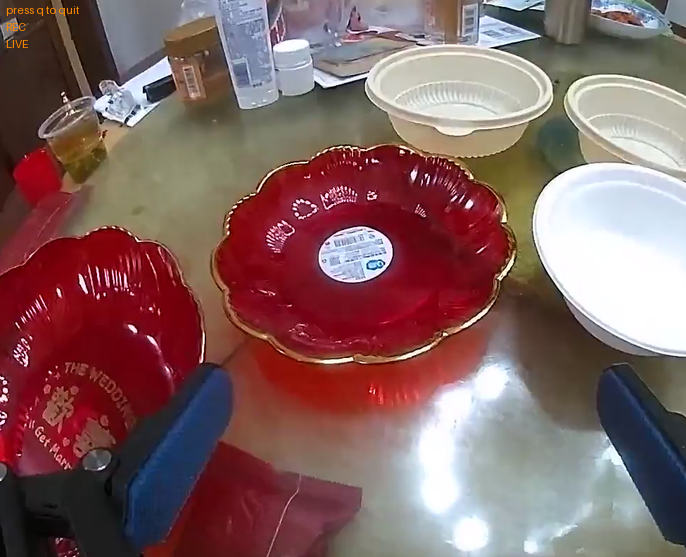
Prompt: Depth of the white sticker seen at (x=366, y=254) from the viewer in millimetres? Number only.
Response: 264

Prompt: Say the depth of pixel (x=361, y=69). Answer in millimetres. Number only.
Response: 409

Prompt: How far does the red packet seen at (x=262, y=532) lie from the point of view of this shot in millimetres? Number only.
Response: 178

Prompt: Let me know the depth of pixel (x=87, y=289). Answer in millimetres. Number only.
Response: 236

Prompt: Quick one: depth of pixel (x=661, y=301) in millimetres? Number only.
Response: 208

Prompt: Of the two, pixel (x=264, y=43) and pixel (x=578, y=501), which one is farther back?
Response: pixel (x=264, y=43)

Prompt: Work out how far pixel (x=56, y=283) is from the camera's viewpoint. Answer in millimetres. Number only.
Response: 228

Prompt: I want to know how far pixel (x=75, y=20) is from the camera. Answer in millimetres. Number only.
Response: 1192

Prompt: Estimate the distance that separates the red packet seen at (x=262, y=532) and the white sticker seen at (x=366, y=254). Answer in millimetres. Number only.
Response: 169

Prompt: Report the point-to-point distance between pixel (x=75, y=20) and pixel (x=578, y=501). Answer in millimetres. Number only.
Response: 1866

